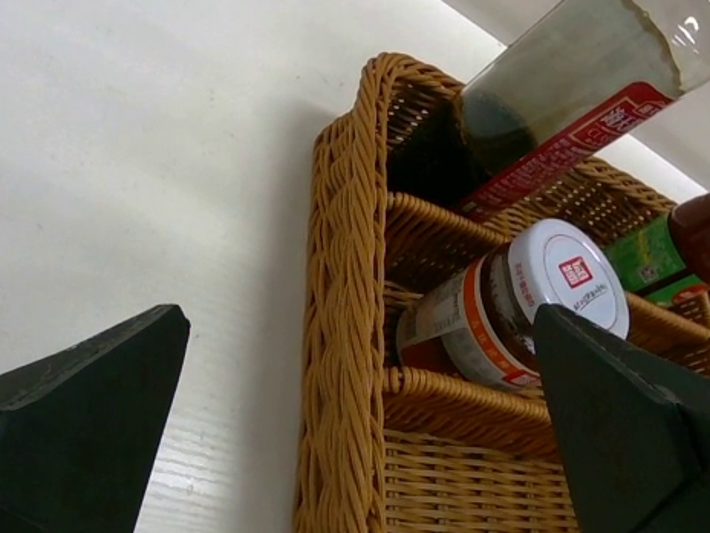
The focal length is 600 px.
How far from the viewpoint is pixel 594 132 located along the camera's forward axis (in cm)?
24.9

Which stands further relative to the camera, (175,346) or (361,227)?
(361,227)

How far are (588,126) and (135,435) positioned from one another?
0.210 m

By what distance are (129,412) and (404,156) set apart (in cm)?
23.0

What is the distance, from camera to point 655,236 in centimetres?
34.5

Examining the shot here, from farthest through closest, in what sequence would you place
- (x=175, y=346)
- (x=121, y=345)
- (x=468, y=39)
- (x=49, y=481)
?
(x=468, y=39) > (x=175, y=346) > (x=121, y=345) > (x=49, y=481)

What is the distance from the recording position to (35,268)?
23.4 centimetres

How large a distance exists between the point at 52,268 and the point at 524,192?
211mm

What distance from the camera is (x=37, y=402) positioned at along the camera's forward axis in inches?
3.52

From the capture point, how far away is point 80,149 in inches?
10.46

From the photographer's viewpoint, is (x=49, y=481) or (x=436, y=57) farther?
(x=436, y=57)

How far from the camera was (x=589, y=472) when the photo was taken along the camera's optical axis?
0.111 metres

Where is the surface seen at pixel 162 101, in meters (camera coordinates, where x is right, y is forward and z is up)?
(-0.096, 0.301, 0.083)

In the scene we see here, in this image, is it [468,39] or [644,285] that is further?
[468,39]

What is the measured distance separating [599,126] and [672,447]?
0.195 m

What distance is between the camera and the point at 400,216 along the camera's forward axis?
280mm

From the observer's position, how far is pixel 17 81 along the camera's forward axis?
0.264 m

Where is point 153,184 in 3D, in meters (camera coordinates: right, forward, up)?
(-0.093, 0.277, 0.038)

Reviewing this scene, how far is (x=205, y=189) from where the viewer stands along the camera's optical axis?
291 mm

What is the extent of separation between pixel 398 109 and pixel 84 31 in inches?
6.60

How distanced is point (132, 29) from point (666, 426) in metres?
0.315

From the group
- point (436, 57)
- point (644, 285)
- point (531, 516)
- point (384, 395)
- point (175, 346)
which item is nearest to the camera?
point (175, 346)

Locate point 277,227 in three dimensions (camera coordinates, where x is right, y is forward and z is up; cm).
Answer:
(-3.9, 30.4, 2.0)
